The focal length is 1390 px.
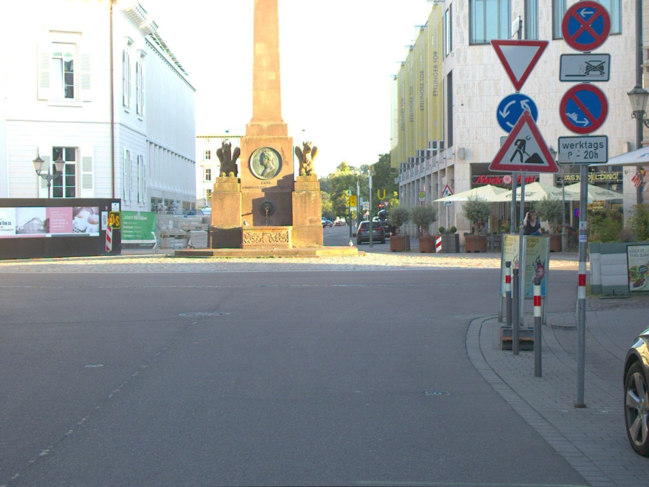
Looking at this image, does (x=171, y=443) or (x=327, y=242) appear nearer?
(x=171, y=443)

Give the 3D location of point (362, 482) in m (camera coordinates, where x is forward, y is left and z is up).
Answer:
(8.24, -0.22, -1.41)

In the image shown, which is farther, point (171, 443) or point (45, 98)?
point (45, 98)

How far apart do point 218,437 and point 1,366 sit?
5.36 meters

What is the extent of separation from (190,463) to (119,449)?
752mm

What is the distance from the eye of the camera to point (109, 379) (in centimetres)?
1326

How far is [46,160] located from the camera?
6961 centimetres

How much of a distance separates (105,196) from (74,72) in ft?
21.1

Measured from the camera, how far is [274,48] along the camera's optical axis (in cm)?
4581

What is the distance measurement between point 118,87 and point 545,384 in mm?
60547

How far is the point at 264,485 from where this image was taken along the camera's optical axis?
8.08 meters

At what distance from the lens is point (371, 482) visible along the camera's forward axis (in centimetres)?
825

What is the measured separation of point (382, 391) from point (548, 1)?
196ft

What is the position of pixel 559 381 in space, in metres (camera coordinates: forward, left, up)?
(13.33, -2.25, -1.31)

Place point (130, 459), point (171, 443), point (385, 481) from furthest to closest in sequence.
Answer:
point (171, 443)
point (130, 459)
point (385, 481)

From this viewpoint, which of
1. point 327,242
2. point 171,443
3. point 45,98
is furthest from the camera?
point 45,98

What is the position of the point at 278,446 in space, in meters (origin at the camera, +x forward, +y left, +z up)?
(9.50, 0.32, -1.38)

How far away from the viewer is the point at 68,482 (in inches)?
320

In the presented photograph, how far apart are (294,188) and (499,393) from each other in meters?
33.3

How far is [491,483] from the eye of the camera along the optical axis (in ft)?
27.0

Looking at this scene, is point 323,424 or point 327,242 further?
point 327,242

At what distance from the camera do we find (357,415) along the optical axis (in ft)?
36.3

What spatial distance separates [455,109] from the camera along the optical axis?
77.1 meters
